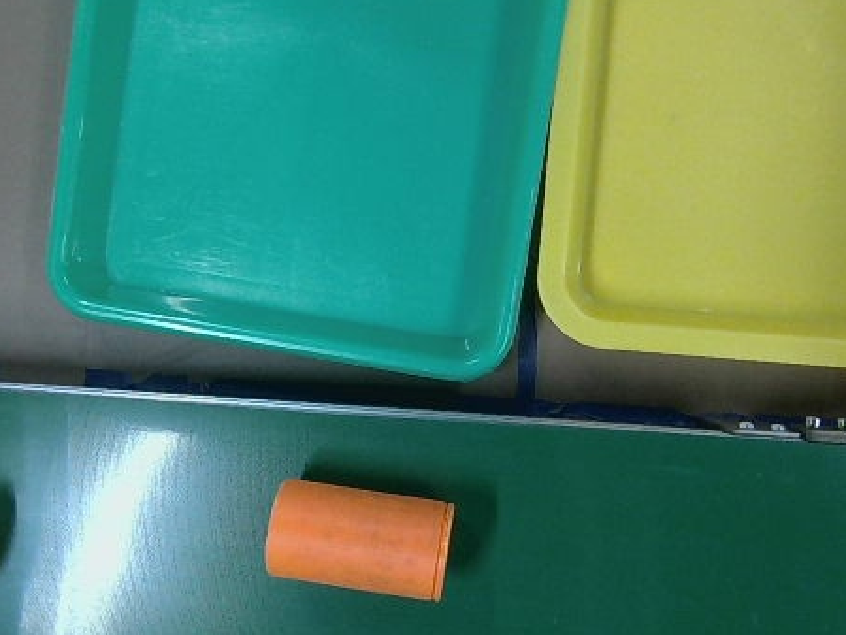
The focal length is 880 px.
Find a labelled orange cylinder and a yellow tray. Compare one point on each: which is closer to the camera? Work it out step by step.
Labelled orange cylinder: at (334, 534), depth ≈ 40.2 cm
Yellow tray: at (792, 172), depth ≈ 46.0 cm
Depths: 40.2 < 46.0
Answer: labelled orange cylinder
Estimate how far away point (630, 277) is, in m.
0.470
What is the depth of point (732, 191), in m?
0.463
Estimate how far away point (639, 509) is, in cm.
41.6
